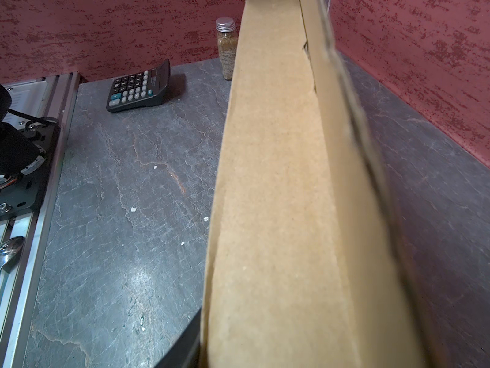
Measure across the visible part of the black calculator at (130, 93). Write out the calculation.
Actual size: about 14.2 cm
Opposite edges: (106, 103), (169, 79)
Size in pixels = sqrt((169 - 106)^2 + (103 - 79)^2) = 67 px
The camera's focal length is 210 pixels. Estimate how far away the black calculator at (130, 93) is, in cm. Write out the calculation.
Distance = focal length * actual size / size in pixels = 210 * 14.2 / 67 = 44.5 cm
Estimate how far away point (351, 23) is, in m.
0.608
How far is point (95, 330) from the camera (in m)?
0.235
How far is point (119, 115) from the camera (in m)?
0.448
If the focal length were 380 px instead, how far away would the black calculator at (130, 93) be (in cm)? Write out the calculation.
Distance = focal length * actual size / size in pixels = 380 * 14.2 / 67 = 80.5 cm
